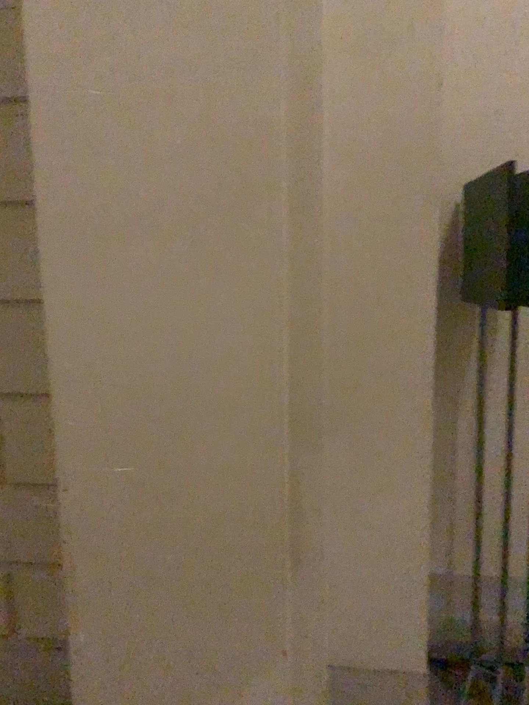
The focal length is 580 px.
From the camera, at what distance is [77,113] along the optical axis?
131cm

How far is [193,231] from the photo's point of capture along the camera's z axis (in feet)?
4.30

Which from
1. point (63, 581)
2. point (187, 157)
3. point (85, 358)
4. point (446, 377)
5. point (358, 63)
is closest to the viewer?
point (187, 157)

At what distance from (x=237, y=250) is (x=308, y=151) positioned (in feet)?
0.89

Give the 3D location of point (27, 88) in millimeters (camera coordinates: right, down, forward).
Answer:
(-556, -605, 1378)

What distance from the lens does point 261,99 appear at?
125 cm

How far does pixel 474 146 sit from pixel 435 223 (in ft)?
2.06

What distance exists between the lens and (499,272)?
1.74 m

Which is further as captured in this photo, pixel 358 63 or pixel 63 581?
pixel 63 581

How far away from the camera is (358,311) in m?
1.63

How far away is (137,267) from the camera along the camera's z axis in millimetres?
1338

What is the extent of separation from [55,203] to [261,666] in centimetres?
122

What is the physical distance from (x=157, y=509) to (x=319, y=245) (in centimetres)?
74

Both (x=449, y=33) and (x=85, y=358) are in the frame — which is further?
(x=449, y=33)

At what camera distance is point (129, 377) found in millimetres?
1379

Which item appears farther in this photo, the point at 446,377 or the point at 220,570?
the point at 446,377

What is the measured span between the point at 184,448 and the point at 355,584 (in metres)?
0.75

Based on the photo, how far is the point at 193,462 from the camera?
4.56 feet

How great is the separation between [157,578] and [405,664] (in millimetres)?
855

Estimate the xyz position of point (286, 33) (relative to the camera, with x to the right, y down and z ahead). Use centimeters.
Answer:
(5, -68, 127)

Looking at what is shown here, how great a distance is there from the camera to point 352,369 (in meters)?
1.64

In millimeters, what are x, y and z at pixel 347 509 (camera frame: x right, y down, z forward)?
(242, 475, 1687)

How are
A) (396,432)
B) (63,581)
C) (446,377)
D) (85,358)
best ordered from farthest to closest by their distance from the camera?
(446,377)
(63,581)
(396,432)
(85,358)
